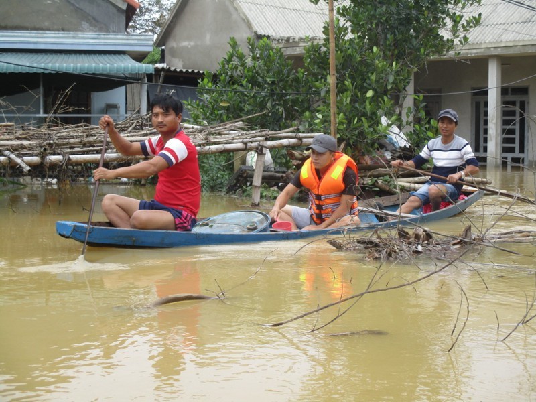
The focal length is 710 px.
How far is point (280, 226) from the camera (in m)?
7.867
